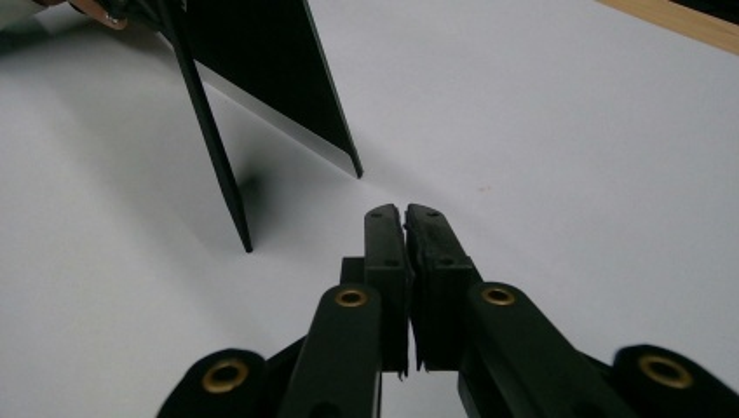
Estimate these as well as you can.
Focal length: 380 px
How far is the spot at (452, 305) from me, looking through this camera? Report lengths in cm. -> 7.7
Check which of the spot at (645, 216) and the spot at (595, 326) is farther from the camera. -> spot at (645, 216)
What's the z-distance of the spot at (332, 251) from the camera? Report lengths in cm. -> 21.5
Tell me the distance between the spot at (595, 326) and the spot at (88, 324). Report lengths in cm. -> 26.1
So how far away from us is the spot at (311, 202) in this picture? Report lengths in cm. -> 23.3
